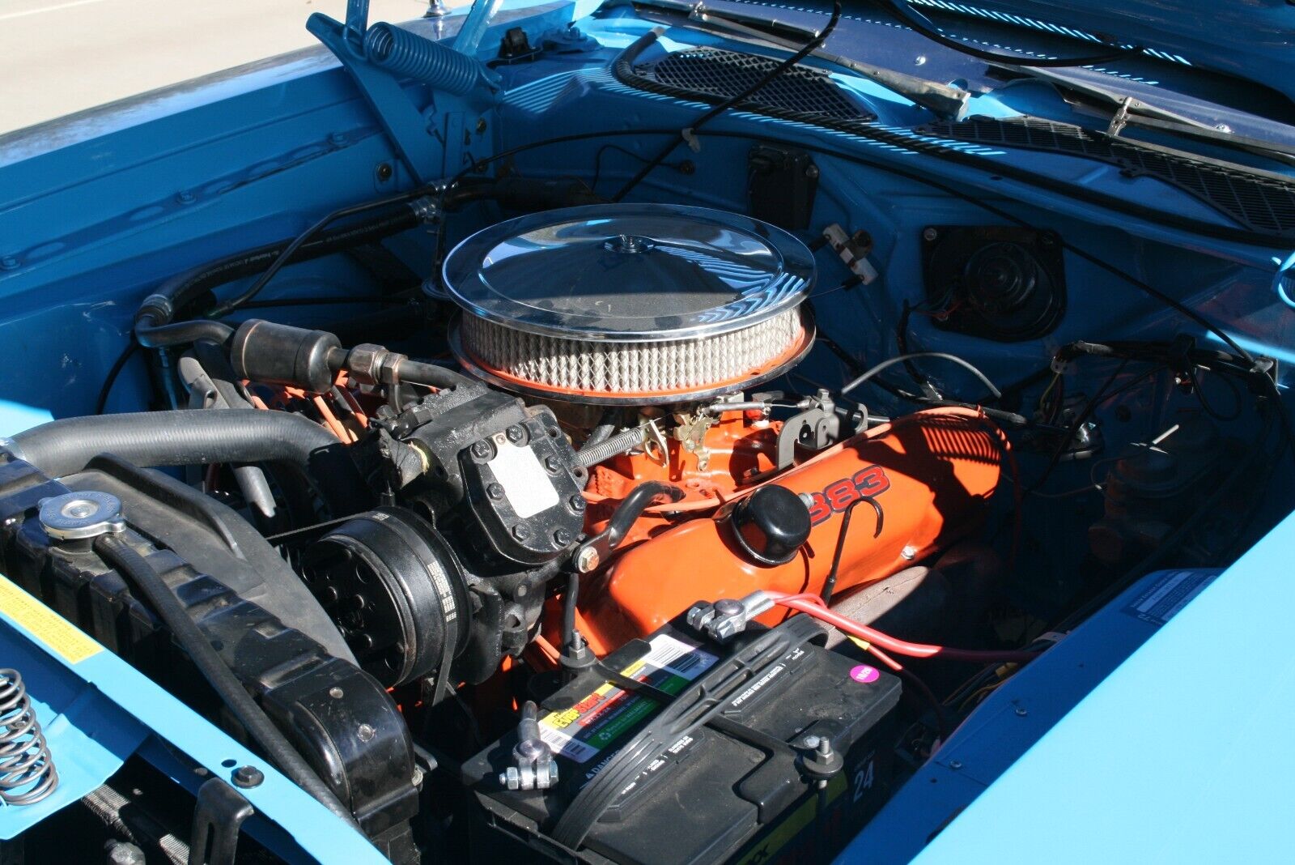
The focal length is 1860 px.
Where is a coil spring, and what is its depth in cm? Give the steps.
Pixel: (420, 58)
Edges: (364, 36), (476, 80)
Size in pixels = sqrt((476 - 364)**2 + (80 - 36)**2) = 120 px
Actual size ~ 12.5 cm
Distance from the camera = focal length * actual size / size in pixels = 1860 * 12.5 / 120 = 193.8 cm
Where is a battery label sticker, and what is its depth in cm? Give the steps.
Pixel: (622, 703)
Edges: (550, 747), (702, 649)
Size in pixels = sqrt((702 - 550)**2 + (747 - 649)**2) = 181 px
Actual size ~ 12.8 cm
Distance from the camera = focal length * actual size / size in pixels = 1860 * 12.8 / 181 = 131.5 cm
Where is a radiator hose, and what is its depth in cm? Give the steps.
Pixel: (198, 445)
Edges: (14, 435), (349, 456)
Size in pixels = sqrt((349 - 14)**2 + (456 - 435)**2) = 336 px
Actual size ~ 27.0 cm
Distance from the camera = focal length * actual size / size in pixels = 1860 * 27.0 / 336 = 149.5 cm
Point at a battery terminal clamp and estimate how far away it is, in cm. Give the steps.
Pixel: (728, 615)
Edges: (689, 626), (772, 602)
Size in pixels = sqrt((772 - 689)**2 + (626 - 602)**2) = 86 px
Actual size ~ 6.4 cm
Distance from the camera = focal length * actual size / size in pixels = 1860 * 6.4 / 86 = 138.4 cm
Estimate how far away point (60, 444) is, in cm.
143.7
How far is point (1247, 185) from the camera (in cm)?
163.5
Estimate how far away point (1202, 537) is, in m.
1.587
